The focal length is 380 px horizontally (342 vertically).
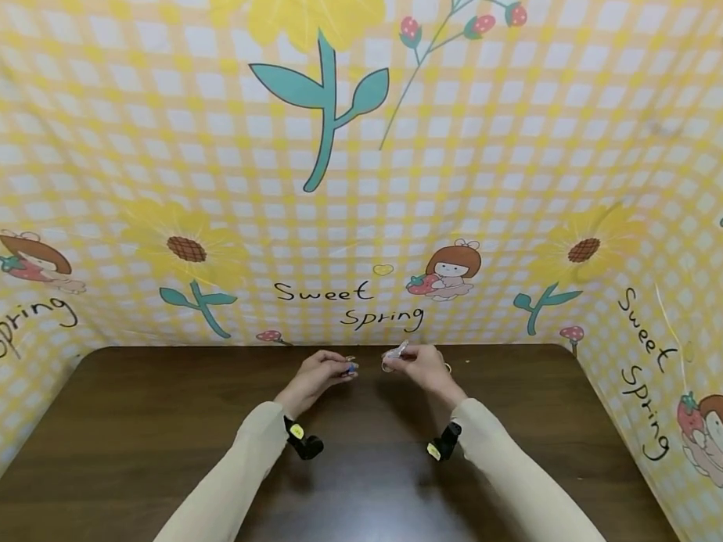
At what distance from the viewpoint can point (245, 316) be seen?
2.321 ft

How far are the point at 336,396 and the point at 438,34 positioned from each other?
0.632 m

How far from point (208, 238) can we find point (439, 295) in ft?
1.286

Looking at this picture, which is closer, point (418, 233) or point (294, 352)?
point (418, 233)

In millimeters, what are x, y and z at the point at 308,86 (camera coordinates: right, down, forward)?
(-51, -201, 380)

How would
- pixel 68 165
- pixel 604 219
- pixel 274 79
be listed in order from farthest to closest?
pixel 604 219, pixel 68 165, pixel 274 79

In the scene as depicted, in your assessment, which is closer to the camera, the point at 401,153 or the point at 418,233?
the point at 401,153

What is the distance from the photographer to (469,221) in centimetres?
55.3

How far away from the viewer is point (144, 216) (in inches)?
21.36

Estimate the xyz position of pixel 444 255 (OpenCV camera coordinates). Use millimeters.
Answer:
(133, -27, 604)

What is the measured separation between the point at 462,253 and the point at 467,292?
106 mm

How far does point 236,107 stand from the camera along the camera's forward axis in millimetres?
393

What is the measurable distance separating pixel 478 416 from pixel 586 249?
14.22 inches

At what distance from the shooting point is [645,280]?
58.9 cm

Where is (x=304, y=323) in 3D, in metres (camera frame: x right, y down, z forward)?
(-0.106, 0.111, 0.731)

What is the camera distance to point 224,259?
0.588m

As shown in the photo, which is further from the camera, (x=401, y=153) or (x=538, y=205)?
(x=538, y=205)

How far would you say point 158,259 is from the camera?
617 mm

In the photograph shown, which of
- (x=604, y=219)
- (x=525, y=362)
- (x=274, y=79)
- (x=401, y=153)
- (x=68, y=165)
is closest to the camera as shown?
(x=274, y=79)

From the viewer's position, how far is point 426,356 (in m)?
0.594

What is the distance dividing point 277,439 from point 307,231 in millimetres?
301

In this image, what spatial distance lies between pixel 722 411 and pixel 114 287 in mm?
863

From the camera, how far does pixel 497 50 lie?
1.252 ft
